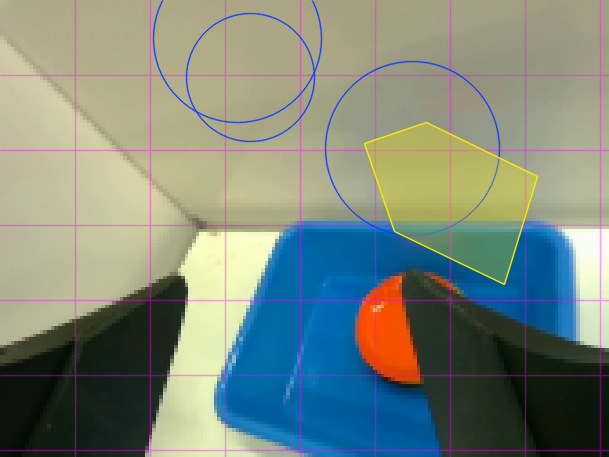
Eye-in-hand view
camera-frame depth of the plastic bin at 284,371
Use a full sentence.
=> As far as I can tell, the plastic bin at 284,371 is 559mm from the camera.
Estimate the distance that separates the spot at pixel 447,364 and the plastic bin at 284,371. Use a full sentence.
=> The direct distance between the spot at pixel 447,364 and the plastic bin at 284,371 works out to 494mm.
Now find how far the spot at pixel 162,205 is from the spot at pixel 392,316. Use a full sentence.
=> Between the spot at pixel 392,316 and the spot at pixel 162,205, the distance is 640mm.
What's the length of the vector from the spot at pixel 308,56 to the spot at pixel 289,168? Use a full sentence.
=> The straight-line distance between the spot at pixel 308,56 and the spot at pixel 289,168 is 227mm.
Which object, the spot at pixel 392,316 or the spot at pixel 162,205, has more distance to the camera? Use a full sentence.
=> Of the spot at pixel 392,316 and the spot at pixel 162,205, the more remote from the camera is the spot at pixel 162,205.
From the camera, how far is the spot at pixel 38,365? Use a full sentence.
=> The spot at pixel 38,365 lies at roughly 68mm from the camera.
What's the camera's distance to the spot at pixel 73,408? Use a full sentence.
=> The camera is separated from the spot at pixel 73,408 by 78mm.
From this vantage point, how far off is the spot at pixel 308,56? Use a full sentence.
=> In camera coordinates, the spot at pixel 308,56 has a depth of 462mm.
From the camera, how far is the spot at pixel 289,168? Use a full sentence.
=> The spot at pixel 289,168 lies at roughly 660mm from the camera.
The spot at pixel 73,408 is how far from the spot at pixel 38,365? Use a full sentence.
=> The spot at pixel 38,365 and the spot at pixel 73,408 sit about 16mm from each other.
